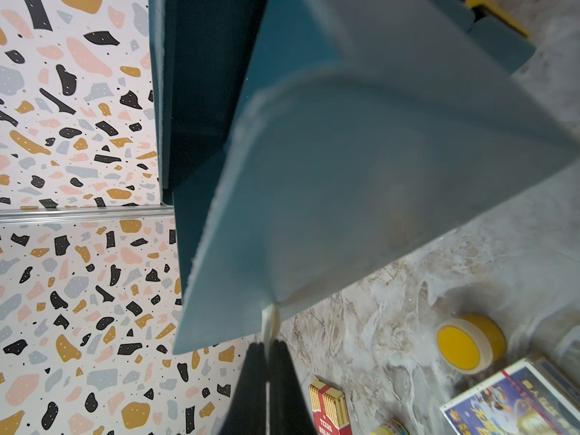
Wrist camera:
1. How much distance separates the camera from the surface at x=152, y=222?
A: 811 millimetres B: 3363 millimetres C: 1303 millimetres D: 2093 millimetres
A
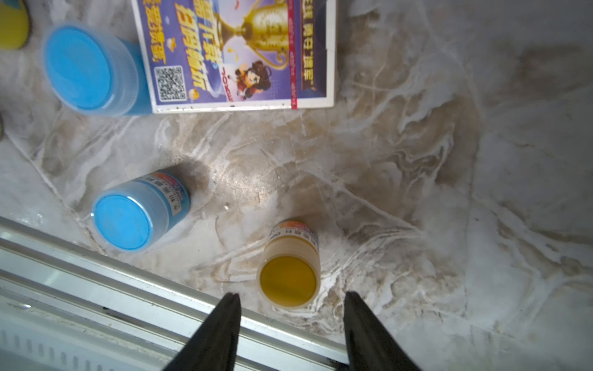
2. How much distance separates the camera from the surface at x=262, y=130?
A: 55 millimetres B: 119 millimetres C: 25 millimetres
B
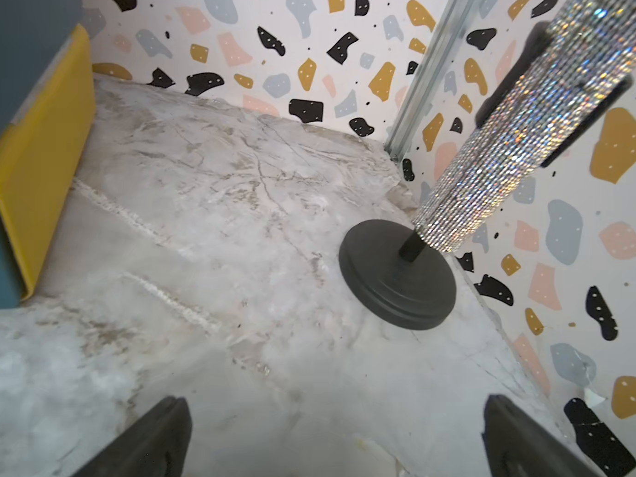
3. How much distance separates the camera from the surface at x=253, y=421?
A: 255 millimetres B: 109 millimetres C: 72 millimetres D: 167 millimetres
D
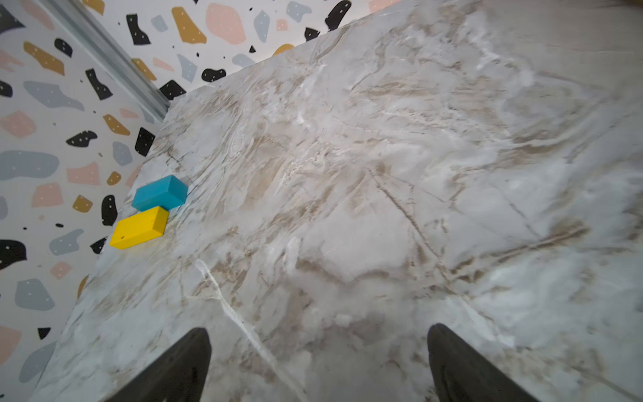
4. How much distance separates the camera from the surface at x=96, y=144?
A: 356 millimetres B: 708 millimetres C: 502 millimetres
A
